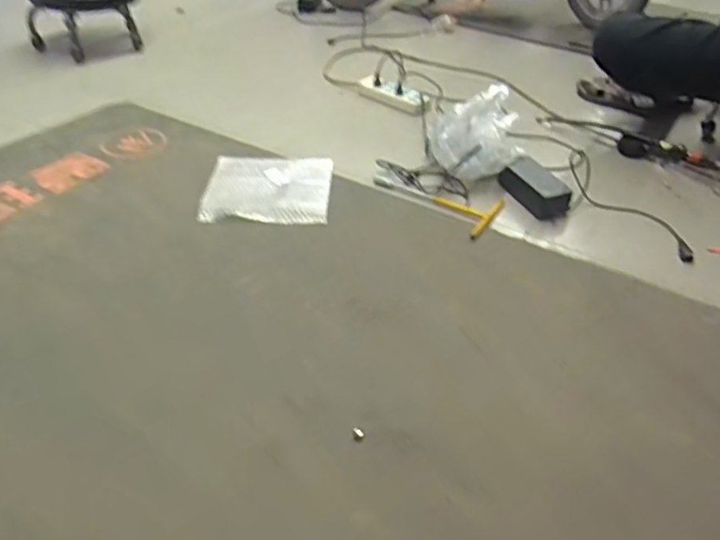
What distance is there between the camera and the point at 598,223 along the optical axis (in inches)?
53.98

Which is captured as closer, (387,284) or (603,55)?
(387,284)

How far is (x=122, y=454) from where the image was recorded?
0.805m

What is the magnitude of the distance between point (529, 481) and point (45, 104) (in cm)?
188.4

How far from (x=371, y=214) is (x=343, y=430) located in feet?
2.075

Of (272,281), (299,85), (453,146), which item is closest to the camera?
(272,281)

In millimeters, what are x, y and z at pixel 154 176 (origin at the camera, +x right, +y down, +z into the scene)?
(-495, -227, 1447)

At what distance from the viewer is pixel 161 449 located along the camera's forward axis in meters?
0.812

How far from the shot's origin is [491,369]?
94.2 cm

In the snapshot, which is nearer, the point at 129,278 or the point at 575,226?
the point at 129,278

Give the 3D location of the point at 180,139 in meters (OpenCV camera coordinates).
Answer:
(-0.487, -0.357, 1.633)

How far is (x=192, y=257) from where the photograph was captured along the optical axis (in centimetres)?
117.7

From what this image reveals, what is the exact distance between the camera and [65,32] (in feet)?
7.389

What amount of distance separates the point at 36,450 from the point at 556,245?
106.8 cm

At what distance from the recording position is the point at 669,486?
76.8cm

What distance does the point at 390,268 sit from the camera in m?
1.180

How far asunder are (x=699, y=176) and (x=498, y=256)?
87.4 centimetres

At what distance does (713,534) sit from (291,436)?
577 mm

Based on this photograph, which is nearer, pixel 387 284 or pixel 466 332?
pixel 466 332

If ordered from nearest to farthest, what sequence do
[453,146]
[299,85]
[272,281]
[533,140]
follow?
1. [272,281]
2. [453,146]
3. [533,140]
4. [299,85]

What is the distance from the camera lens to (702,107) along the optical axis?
194.9 centimetres

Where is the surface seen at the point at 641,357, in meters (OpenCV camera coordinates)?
(0.487, 0.152, 0.966)

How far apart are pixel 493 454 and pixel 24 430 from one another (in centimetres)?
65.2
